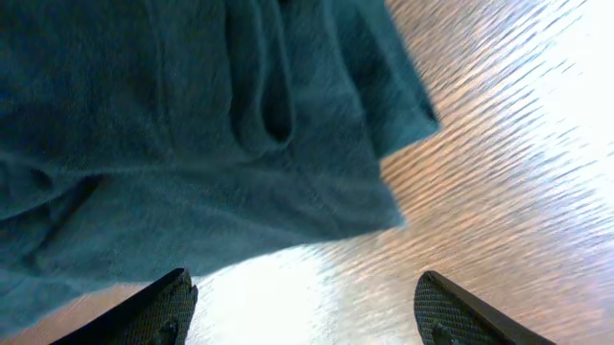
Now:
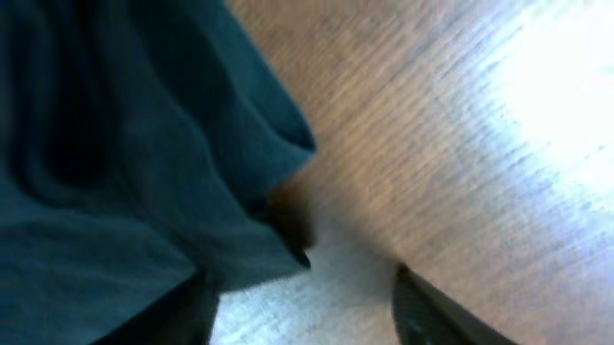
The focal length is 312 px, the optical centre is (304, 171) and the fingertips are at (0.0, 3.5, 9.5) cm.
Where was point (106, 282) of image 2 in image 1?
[230, 220]
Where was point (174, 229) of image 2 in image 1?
[311, 183]
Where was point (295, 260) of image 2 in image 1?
[394, 216]
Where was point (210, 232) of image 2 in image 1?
[342, 187]
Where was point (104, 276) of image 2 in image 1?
[230, 217]
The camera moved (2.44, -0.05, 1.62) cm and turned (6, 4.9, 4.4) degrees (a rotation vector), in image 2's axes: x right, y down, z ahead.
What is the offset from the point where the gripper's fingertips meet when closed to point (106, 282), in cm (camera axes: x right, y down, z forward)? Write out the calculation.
Same point in image 1: (230, 220)
Lens distortion: small
Without the rotation = (230, 220) rotated by (-6, -4.9, -4.4) degrees = (205, 263)
Parallax in x = 205 - 106 = 99 px
Pixels from centre = 205 - 304 = -99 px
Depth = (focal length · move right - pixels from centre · move ahead) / parallax = (312 · 2.44 - (-99) · 1.62) / 99 = (761.28 - (-160.38)) / 99 = 921.66 / 99 = 9.3 cm
Right of the camera = (x - centre x) · depth / focal length = (106 - 304) · 9.3 / 312 = -5.9 cm
Down from the camera = (y - centre y) · depth / focal length = (282 - 171) · 9.3 / 312 = 3.3 cm
Offset = (right, down, depth) - fingertips = (-5.9, 3.3, 9.3) - (0.0, 3.5, 9.5) = (-5.9, -0.2, -0.2) cm
Between the fingers? no
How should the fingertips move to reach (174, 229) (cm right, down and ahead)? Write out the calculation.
Same point in image 1: (311, 183)
Lens distortion: small
Without the rotation = (311, 183) rotated by (-6, -4.9, -4.4) degrees = (286, 216)
Parallax in x = 286 - 174 = 112 px
Pixels from centre = 286 - 304 = -18 px
Depth = (focal length · move right - pixels from centre · move ahead) / parallax = (312 · 2.44 - (-18) · 1.62) / 112 = (761.28 - (-29.16)) / 112 = 790.44 / 112 = 7.1 cm
Right of the camera = (x - centre x) · depth / focal length = (174 - 304) · 7.1 / 312 = -3.0 cm
Down from the camera = (y - centre y) · depth / focal length = (229 - 171) · 7.1 / 312 = 1.3 cm
Offset = (right, down, depth) - fingertips = (-3.0, 1.3, 7.1) - (0.0, 3.5, 9.5) = (-3.0, -2.2, -2.4) cm
Between the fingers? no
